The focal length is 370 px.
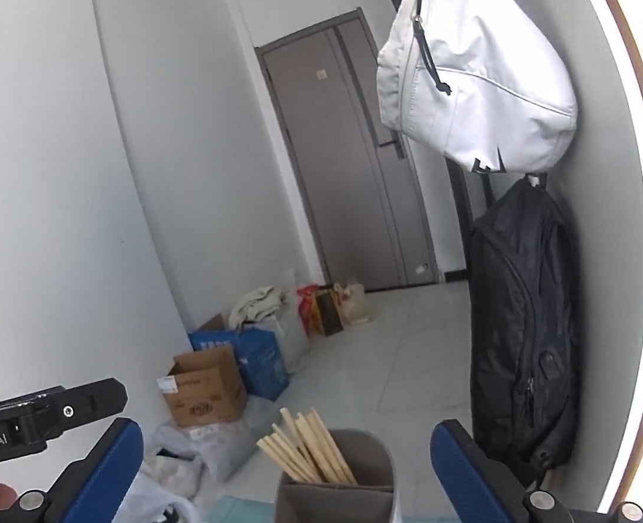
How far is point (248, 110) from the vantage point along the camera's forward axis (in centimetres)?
237.0

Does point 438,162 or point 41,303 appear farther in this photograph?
point 438,162

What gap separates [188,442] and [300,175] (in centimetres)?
206.1

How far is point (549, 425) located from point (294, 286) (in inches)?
83.70

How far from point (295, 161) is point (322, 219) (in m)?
0.482

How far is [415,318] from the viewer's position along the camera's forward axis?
2.036 m

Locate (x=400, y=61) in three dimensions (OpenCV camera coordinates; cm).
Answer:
(8.1, -20.3, 32.4)

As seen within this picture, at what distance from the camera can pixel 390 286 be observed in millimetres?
2710

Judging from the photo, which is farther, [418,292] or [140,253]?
[418,292]

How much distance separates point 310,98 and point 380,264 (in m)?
1.332

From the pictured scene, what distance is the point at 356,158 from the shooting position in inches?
99.01

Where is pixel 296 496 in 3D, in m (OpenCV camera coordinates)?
(-0.020, 0.213, 0.285)

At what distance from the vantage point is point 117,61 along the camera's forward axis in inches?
52.33

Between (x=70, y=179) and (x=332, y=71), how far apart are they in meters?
1.937

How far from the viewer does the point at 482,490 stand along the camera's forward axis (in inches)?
2.82

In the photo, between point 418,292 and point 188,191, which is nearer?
point 188,191

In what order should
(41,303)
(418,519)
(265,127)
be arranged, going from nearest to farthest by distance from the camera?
(418,519), (41,303), (265,127)

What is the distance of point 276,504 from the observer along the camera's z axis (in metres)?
0.273

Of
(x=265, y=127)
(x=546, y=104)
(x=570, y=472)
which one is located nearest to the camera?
(x=546, y=104)

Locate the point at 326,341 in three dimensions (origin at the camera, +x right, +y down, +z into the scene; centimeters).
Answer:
(3.2, 44.6, 202.2)

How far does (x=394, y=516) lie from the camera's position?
229mm

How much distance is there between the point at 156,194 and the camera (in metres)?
1.476

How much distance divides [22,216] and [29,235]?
6.6 cm
